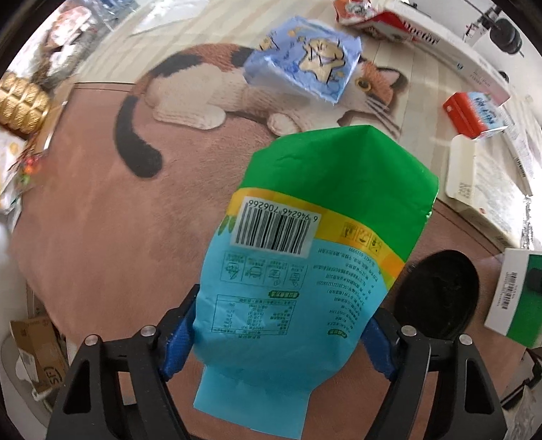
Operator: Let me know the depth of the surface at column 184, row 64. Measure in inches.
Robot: 6.8 inches
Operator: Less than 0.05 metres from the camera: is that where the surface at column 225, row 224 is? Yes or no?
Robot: No
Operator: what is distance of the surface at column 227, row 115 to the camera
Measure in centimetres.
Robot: 16.0 centimetres
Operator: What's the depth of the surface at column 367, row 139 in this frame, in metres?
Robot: 0.070 metres
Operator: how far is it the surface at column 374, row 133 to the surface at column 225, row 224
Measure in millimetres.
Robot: 65 millimetres
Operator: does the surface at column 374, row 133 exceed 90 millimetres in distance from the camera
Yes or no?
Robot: No
